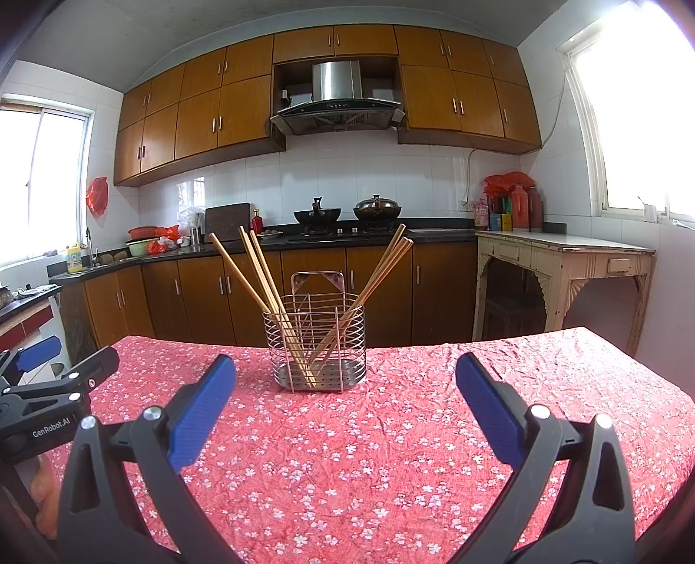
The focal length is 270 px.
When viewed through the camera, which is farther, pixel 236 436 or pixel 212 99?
pixel 212 99

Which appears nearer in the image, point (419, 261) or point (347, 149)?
point (419, 261)

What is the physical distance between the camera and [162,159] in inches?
61.73

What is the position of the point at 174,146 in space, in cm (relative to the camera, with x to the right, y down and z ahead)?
(-132.7, -105.1, 154.4)

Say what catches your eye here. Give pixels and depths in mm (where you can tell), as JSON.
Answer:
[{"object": "wire utensil basket", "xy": [315, 343]}, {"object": "red floral tablecloth", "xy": [391, 434], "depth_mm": 284}, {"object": "cream side table", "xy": [565, 265], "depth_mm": 666}, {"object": "dark counter", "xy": [302, 241], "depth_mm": 1567}]

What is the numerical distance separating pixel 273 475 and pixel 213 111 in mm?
2127

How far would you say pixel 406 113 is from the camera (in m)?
1.490

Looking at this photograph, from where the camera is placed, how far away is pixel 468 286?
1.518 meters

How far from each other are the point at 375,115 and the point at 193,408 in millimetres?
1915

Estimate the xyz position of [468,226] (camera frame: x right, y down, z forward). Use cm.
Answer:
(98.9, -45.8, 197.7)

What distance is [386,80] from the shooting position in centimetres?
172.3

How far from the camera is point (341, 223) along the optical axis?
1917mm

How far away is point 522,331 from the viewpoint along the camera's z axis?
109.7cm

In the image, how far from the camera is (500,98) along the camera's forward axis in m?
1.387

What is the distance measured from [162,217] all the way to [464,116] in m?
2.682

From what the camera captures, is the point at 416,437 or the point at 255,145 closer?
the point at 416,437

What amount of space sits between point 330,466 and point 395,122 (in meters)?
2.042

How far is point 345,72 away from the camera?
145.6cm
